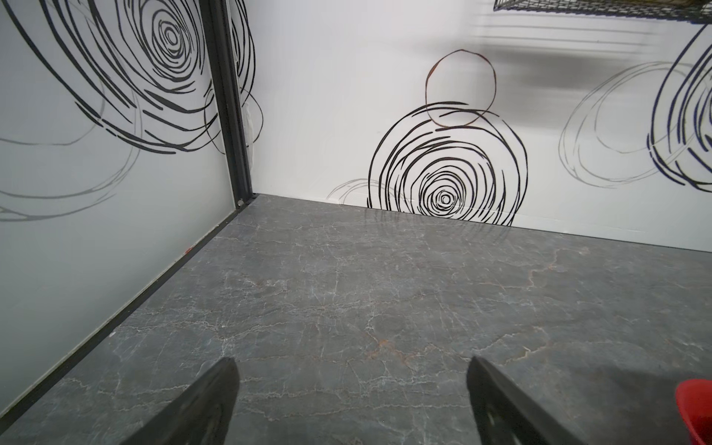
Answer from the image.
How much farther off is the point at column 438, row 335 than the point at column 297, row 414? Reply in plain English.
2.8 inches more distance.
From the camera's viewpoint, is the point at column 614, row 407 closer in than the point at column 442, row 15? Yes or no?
yes
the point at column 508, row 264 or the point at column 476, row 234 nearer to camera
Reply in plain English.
The point at column 508, row 264 is the nearer one.
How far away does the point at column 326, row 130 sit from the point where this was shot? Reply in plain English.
The camera is 19.8 inches from the point at column 326, row 130.
